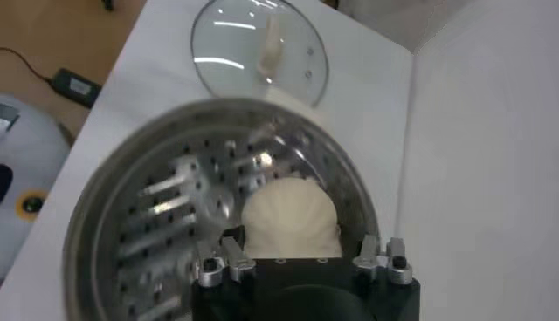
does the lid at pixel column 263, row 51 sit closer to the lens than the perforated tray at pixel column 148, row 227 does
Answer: no
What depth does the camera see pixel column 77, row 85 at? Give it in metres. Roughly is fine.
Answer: 1.09 metres
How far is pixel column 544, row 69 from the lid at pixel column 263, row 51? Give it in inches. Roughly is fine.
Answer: 18 inches
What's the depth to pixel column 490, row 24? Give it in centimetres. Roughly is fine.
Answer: 57 centimetres
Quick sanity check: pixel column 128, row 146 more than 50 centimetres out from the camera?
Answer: no
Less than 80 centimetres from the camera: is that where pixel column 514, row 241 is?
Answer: yes
